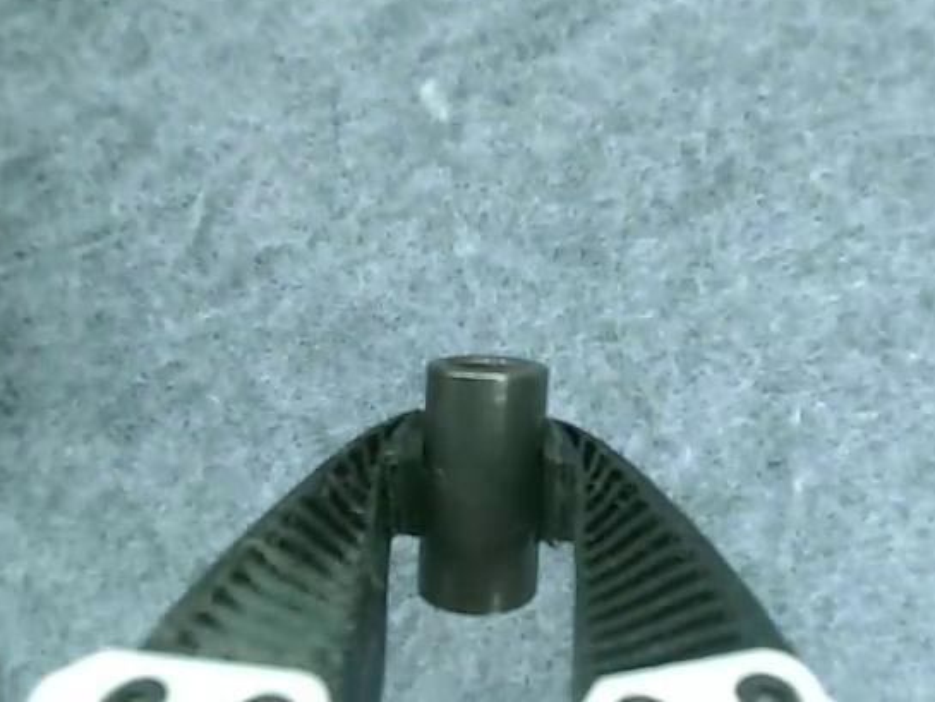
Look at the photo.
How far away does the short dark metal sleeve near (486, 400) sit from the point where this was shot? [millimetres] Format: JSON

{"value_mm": 112}

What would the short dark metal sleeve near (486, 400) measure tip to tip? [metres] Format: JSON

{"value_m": 0.038}

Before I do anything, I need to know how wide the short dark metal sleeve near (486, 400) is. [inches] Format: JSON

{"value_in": 0.7}

